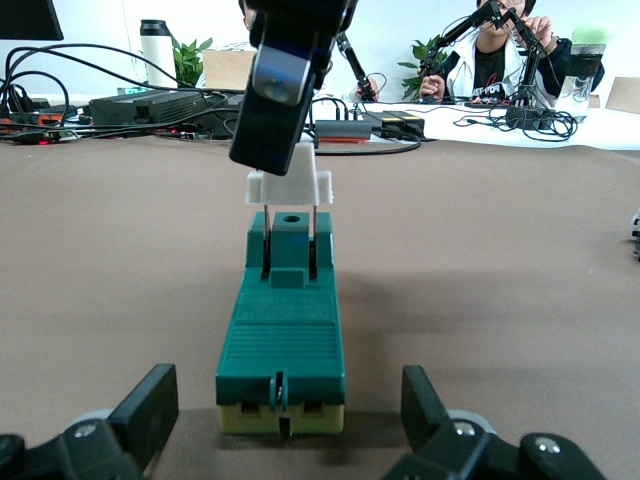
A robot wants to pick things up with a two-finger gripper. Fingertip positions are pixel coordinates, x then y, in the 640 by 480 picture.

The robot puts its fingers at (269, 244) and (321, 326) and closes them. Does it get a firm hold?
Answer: No

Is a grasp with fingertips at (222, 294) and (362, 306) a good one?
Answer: Yes

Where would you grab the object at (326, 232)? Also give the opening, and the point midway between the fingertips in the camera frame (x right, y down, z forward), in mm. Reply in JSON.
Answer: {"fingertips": [[218, 311], [360, 312]], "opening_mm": 65, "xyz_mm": [-15, 31, 179]}

